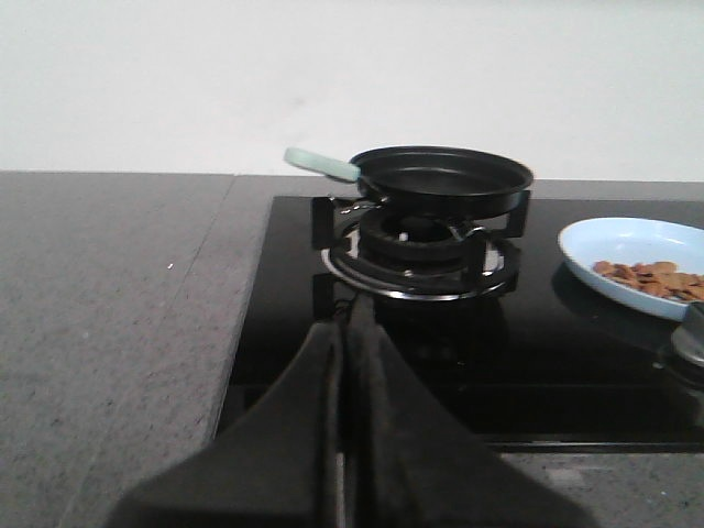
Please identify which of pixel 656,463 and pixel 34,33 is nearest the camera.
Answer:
Pixel 656,463.
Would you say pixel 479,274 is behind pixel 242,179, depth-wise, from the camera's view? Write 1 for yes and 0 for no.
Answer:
0
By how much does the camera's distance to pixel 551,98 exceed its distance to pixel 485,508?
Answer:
68.1 centimetres.
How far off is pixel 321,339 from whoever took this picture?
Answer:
11.5 centimetres.
